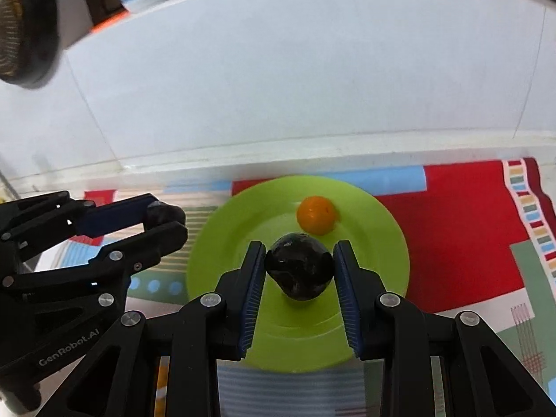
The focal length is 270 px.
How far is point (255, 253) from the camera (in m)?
0.108
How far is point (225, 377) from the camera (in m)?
0.186
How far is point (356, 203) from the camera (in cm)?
29.2
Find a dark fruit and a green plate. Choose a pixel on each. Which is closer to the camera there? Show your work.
Dark fruit: pixel (299, 261), depth ≈ 11.0 cm
Green plate: pixel (299, 337), depth ≈ 20.4 cm
Compare the depths: 11.0 < 20.4
Answer: dark fruit
